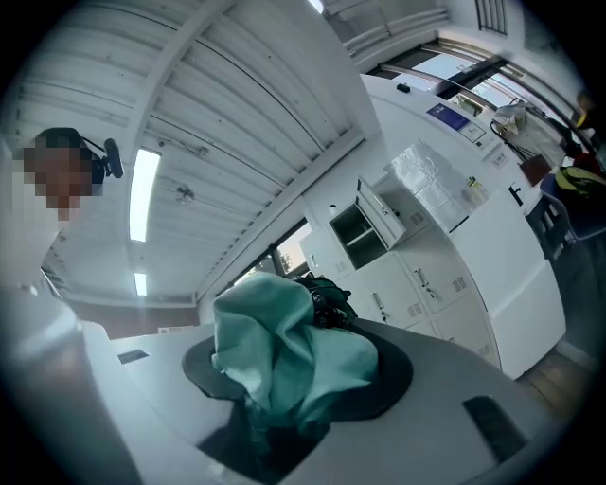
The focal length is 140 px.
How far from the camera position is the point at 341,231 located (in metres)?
1.26

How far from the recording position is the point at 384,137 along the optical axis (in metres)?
1.38

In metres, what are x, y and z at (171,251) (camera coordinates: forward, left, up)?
(2.079, 2.405, -0.185)

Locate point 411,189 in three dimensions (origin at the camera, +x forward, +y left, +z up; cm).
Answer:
(80.6, -73.7, 35.0)

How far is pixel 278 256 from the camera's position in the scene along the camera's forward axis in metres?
2.47

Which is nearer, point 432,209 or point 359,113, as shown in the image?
point 432,209

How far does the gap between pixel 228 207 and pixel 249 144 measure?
3.170 ft

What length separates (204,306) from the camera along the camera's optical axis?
349.8cm

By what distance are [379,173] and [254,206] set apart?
176.4cm

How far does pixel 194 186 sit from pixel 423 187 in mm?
2266

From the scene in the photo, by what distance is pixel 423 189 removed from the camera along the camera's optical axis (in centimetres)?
75.7

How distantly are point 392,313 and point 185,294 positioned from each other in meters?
5.08

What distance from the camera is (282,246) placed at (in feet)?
8.14

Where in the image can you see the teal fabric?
(276, 332)

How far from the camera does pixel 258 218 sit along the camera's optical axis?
7.512 feet

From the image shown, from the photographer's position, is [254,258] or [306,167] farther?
[254,258]

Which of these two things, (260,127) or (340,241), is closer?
(340,241)

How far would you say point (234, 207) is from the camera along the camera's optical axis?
197.5cm
